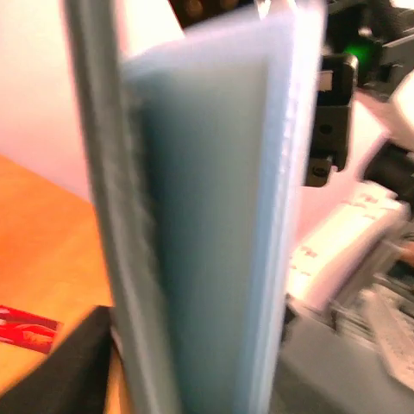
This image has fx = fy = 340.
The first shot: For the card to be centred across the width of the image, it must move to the right.
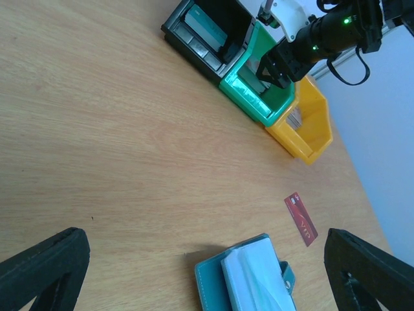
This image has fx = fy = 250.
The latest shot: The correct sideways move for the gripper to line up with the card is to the right.
